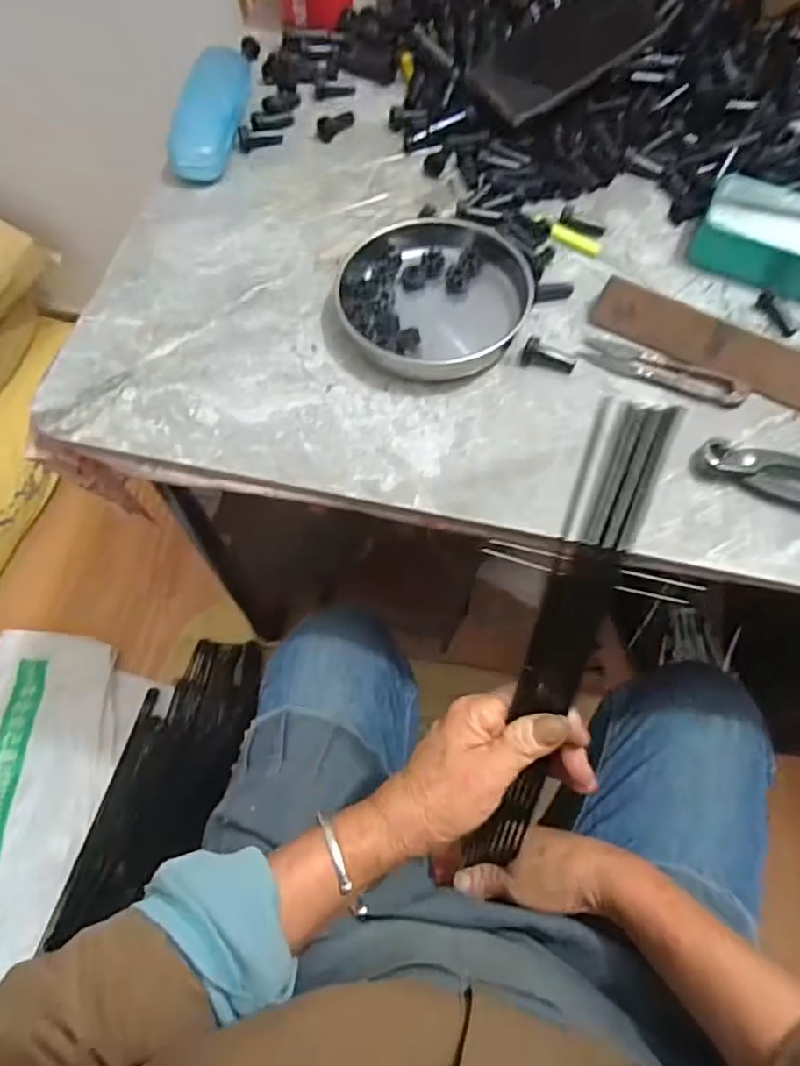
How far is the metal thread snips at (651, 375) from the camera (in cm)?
44.5
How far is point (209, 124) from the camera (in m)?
0.53
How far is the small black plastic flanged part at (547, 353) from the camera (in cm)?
44.7
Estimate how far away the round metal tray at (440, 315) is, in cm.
46.5
